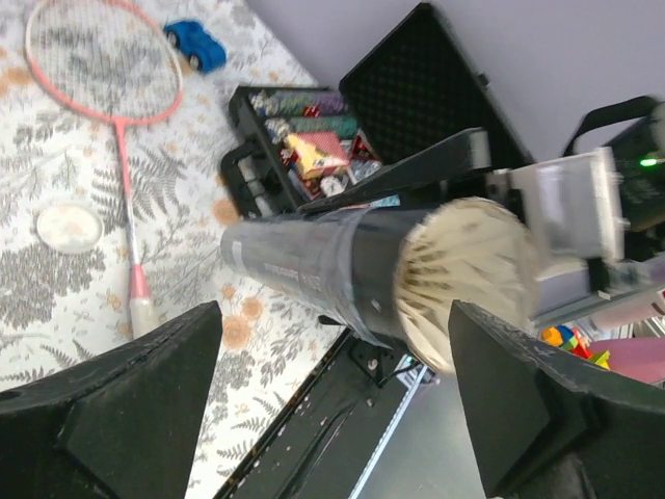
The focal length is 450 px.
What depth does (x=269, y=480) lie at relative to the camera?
0.50m

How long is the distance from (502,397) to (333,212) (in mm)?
187

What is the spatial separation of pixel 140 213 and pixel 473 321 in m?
0.53

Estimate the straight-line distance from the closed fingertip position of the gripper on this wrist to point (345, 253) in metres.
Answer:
0.05

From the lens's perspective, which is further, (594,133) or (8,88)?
(8,88)

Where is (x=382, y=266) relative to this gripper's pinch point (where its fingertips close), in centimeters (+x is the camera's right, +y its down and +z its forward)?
(1.7, -1.4, 1.4)

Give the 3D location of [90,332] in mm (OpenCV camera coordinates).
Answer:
(-255, 88, 474)

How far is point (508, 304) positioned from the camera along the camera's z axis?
0.574 ft

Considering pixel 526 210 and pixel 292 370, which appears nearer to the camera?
pixel 526 210

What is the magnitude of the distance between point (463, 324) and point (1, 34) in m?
0.70

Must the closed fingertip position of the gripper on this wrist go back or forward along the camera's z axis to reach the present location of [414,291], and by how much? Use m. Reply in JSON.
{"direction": "forward", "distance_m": 0.035}

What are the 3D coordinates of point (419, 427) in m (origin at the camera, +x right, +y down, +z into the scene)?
(0.126, 0.259, 0.642)

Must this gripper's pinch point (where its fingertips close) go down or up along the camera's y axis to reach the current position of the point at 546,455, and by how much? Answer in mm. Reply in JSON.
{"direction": "down", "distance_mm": 17}

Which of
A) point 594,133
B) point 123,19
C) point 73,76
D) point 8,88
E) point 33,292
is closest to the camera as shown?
point 594,133

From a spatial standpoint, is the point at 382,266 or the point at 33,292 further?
the point at 33,292

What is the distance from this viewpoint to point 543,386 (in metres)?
0.08

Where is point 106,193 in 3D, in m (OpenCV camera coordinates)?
(-0.277, -0.068, 0.552)

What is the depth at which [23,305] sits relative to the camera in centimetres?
45.3

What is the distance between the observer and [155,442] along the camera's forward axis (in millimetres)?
97

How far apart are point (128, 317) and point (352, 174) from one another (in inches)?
15.37

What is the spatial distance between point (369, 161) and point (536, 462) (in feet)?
2.28

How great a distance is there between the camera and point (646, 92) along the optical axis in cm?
62.0

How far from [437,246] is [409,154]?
24.01 inches

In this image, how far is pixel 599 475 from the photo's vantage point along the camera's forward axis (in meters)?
0.06

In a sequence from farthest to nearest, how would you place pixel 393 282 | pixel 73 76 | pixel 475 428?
pixel 73 76
pixel 393 282
pixel 475 428

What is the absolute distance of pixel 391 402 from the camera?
634mm

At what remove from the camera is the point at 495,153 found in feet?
2.19
